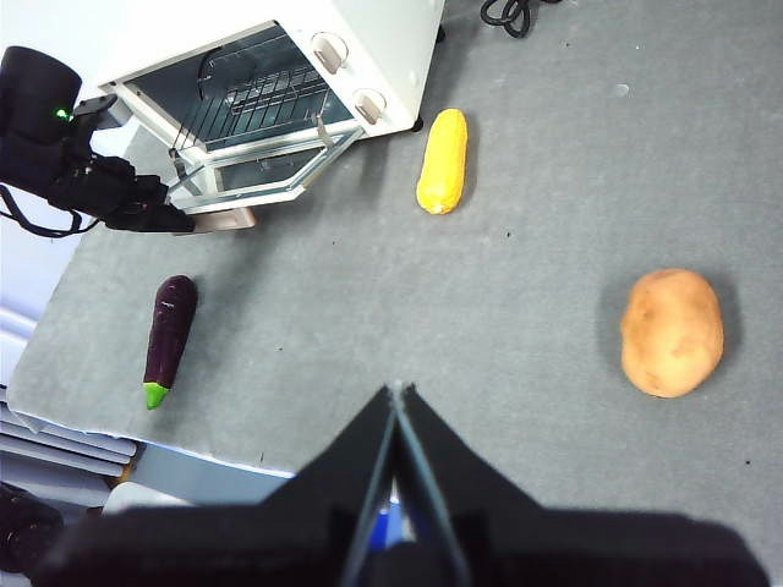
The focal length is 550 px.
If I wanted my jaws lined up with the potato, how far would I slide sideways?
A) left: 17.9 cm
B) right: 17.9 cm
B
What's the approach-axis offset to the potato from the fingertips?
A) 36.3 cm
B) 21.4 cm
B
